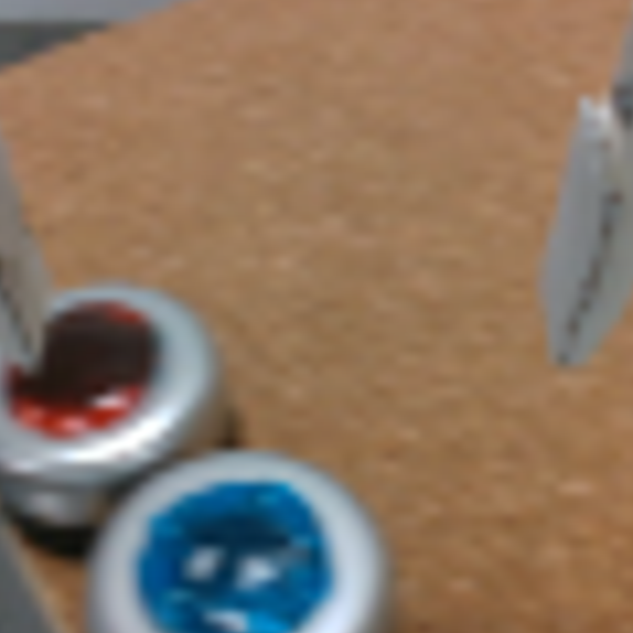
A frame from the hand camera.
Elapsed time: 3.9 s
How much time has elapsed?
3.9 seconds

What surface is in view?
It is a flat, speckled brown surface that looks like cork.

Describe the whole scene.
Two round silver objects sit at the lower left on a speckled brown surface, one with a shiny blue centre and the other with a dark red one. Pale gripper fingers show at the left and right edges. The picture is rather blurry.

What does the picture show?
It shows a gripper's fingers over a brown surface with two round silver objects, one blue-centred and one red-centred.

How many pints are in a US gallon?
There are 8 US pints in a US gallon.

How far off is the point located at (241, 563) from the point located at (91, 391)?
7.0 cm.

